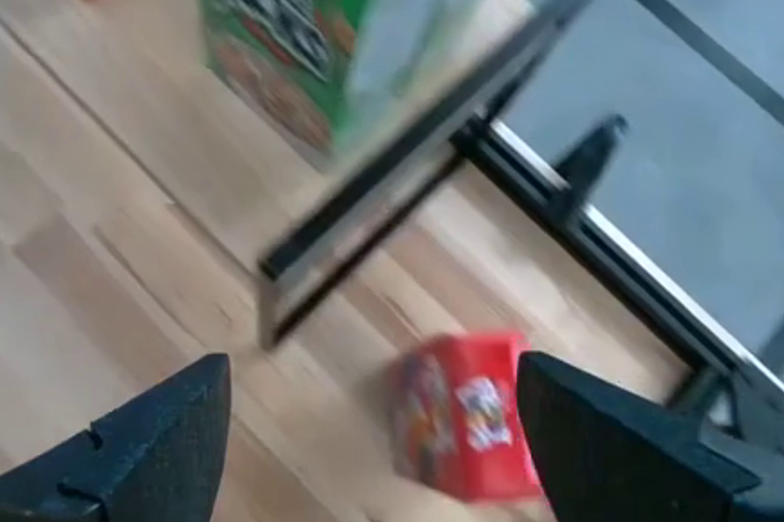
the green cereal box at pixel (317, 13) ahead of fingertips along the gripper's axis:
9 cm
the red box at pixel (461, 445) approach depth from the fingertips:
12 cm
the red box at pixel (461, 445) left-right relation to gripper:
Right
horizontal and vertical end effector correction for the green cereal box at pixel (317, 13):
Left: 1 cm, then up: 7 cm
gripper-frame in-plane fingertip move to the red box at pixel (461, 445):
Right: 5 cm, then down: 10 cm
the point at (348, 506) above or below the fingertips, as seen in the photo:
Below
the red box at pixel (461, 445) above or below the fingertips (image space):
Below
